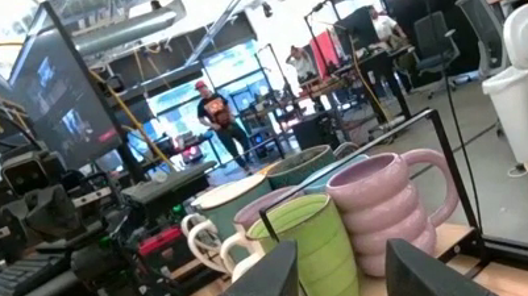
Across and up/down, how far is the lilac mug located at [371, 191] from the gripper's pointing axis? Right: 48 millimetres, down: 90 millimetres.
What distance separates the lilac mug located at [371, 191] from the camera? Roughly 389 millimetres.
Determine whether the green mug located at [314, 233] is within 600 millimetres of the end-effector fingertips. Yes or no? Yes.
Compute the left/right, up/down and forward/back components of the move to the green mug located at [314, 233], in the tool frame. Left: 5 millimetres, down: 116 millimetres, forward: 232 millimetres.
